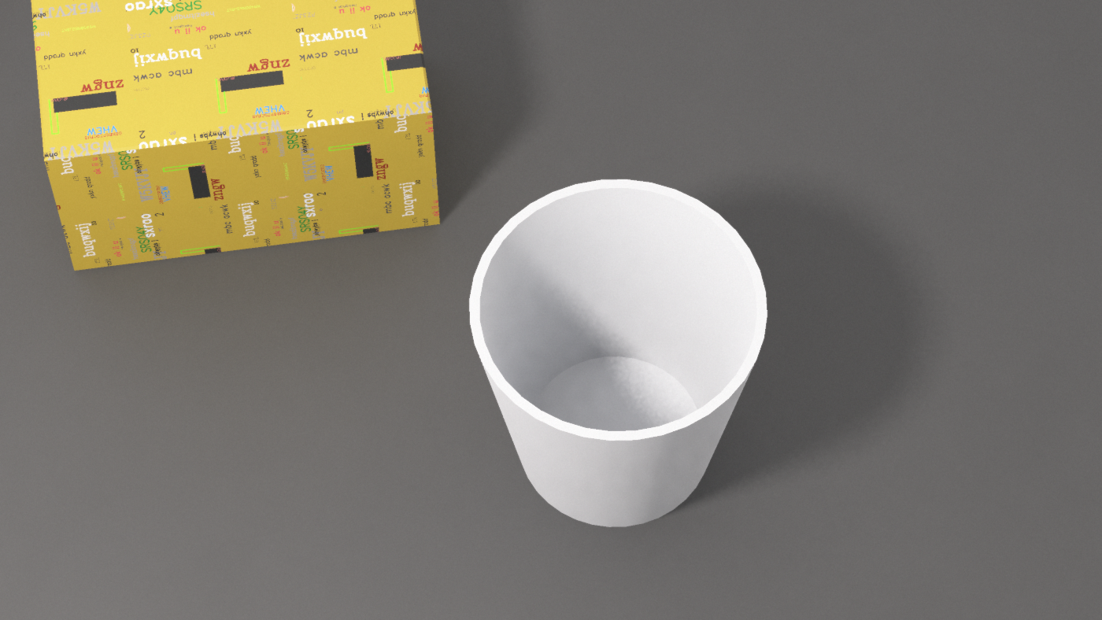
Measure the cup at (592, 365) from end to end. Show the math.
Actual size ≈ 10.7 cm
Edges: (536, 489), (673, 189)
Size in pixels = sqrt((673 - 536)^2 + (489 - 189)^2) = 330 px
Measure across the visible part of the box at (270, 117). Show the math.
Actual size ≈ 12.1 cm
Edges: (43, 136), (429, 104)
Size in pixels = sqrt((429 - 43)^2 + (136 - 104)^2) = 387 px
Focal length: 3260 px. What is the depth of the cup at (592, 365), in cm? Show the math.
Depth = focal length * actual size / size in pixels = 3260 * 10.7 / 330 = 105.7 cm
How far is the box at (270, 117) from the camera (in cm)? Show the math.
Depth = focal length * actual size / size in pixels = 3260 * 12.1 / 387 = 101.9 cm
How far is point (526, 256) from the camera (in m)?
0.997
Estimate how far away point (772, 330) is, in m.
1.066
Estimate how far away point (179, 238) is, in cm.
106.8
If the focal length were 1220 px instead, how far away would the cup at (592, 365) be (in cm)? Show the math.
Depth = focal length * actual size / size in pixels = 1220 * 10.7 / 330 = 39.6 cm
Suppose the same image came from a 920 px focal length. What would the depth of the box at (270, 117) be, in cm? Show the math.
Depth = focal length * actual size / size in pixels = 920 * 12.1 / 387 = 28.8 cm
